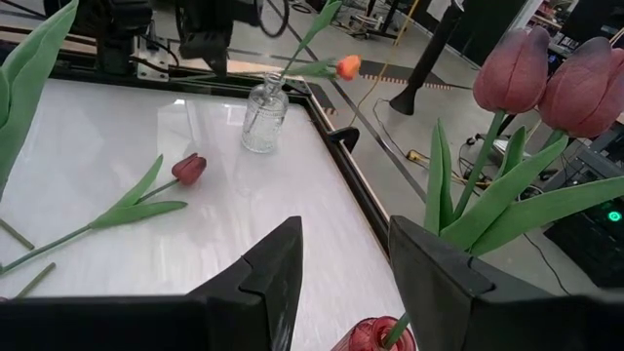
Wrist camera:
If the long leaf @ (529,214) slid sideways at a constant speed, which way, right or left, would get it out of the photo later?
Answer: left
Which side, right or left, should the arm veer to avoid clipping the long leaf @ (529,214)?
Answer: left
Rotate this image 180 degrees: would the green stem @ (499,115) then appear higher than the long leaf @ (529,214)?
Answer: no
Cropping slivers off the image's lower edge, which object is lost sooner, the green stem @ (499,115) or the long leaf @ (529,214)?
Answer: the long leaf
